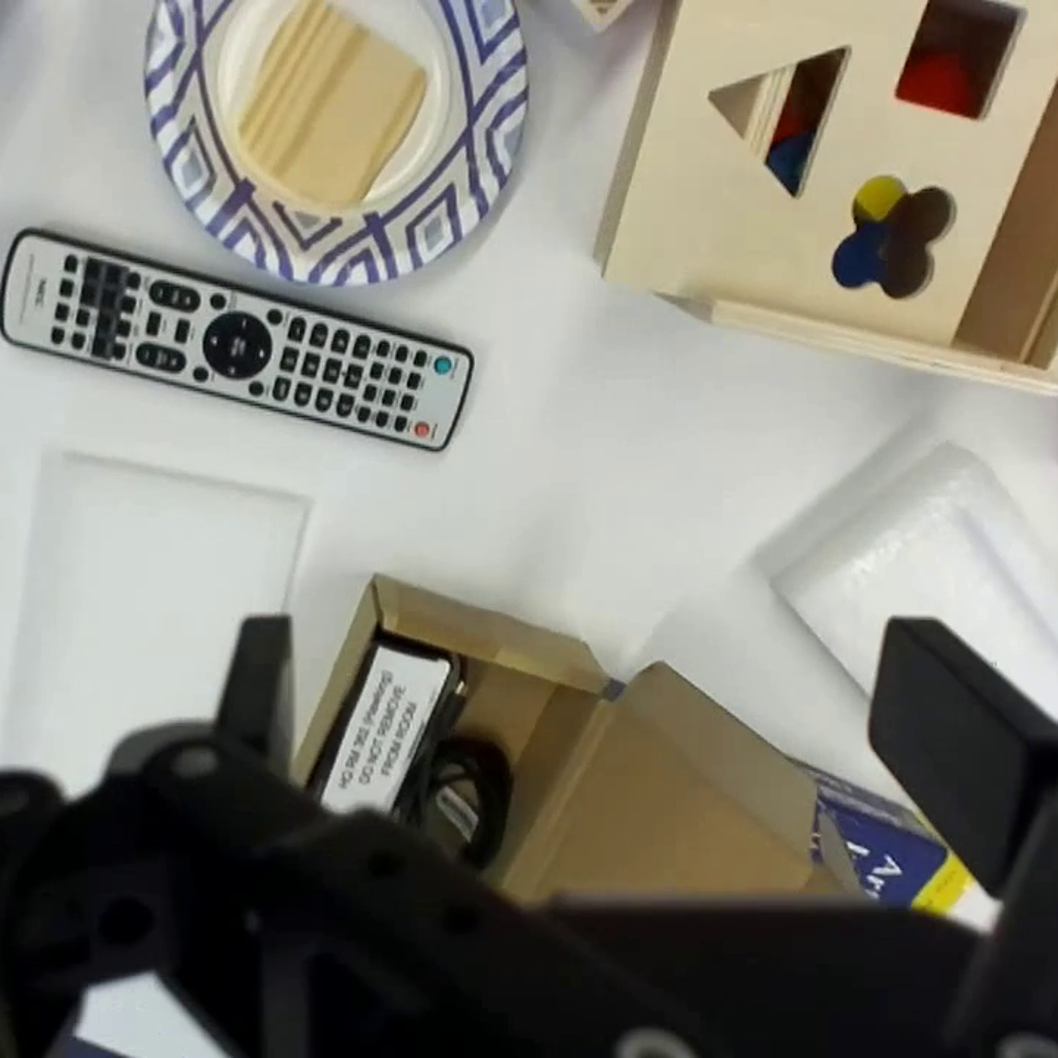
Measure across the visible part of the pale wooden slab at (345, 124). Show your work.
Physical span: about 6.4 cm
Edge pixels: (259, 69), (392, 155)
Apparent span = sqrt((392 - 259)^2 + (155 - 69)^2) = 158 px
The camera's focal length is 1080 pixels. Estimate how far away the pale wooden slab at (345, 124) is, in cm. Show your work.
Distance from the camera = focal length * physical span / apparent span = 1080 * 6.4 / 158 = 43.7 cm
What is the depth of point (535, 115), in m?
0.465
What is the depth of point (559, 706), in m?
0.543
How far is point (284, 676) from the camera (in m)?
0.138
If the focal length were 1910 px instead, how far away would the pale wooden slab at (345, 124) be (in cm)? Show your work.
Distance from the camera = focal length * physical span / apparent span = 1910 * 6.4 / 158 = 77.4 cm
